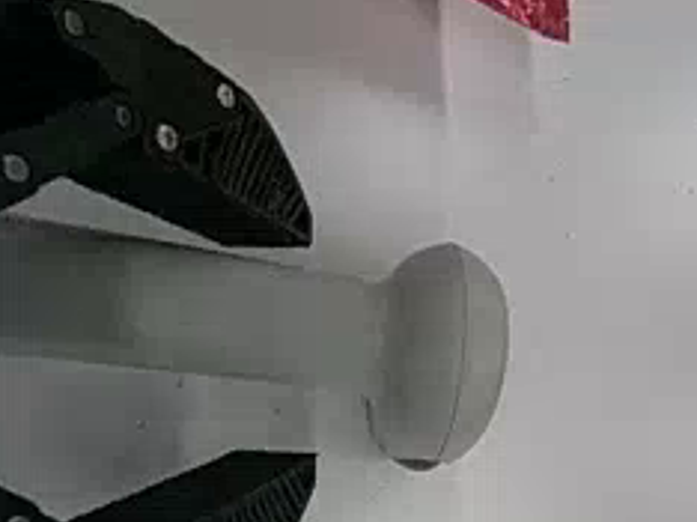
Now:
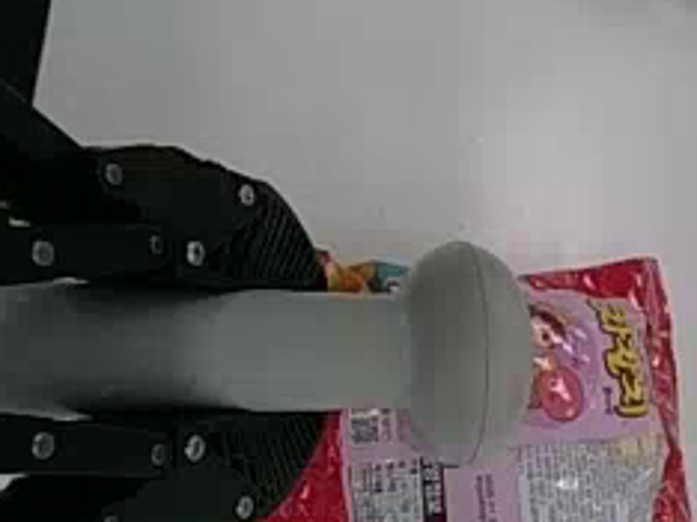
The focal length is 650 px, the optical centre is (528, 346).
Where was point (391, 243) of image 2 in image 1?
out of view
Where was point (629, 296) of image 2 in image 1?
out of view
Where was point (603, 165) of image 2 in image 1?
out of view
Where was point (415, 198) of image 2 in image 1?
out of view
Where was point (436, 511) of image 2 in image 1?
out of view
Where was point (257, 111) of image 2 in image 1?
out of view
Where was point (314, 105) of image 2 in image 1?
out of view
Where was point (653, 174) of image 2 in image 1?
out of view
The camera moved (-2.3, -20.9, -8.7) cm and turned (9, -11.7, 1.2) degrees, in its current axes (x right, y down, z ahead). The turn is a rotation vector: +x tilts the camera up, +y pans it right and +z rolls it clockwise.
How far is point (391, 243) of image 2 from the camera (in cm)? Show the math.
Same point in image 1: out of view, so can't triangulate
Depth by eye ≈ 36.2 cm
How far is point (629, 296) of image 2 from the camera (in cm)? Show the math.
Same point in image 1: out of view, so can't triangulate
Depth by eye ≈ 38.0 cm
